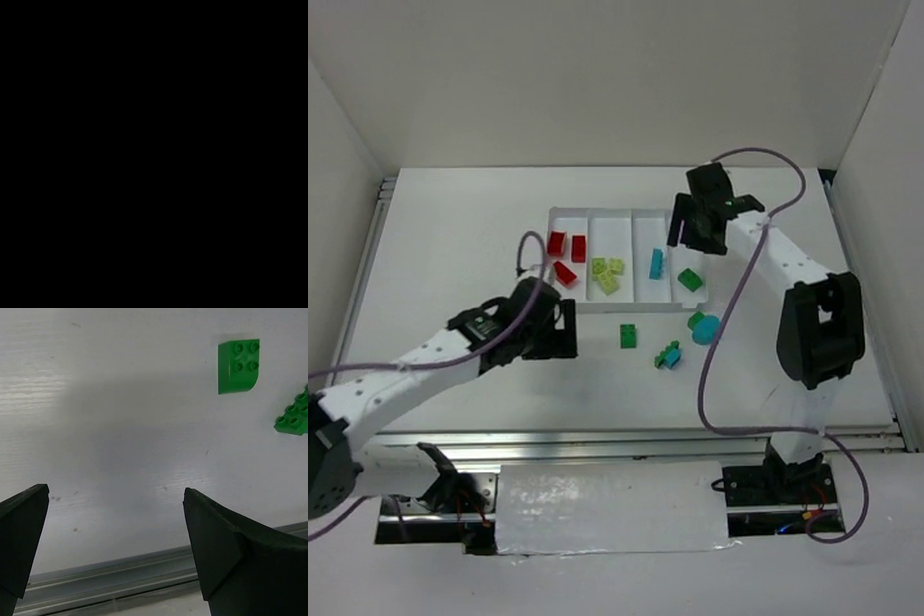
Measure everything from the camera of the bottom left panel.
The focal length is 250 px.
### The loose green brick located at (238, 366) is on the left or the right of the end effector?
Right

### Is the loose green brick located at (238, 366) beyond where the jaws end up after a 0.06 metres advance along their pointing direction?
Yes

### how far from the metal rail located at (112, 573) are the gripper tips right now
~183 millimetres

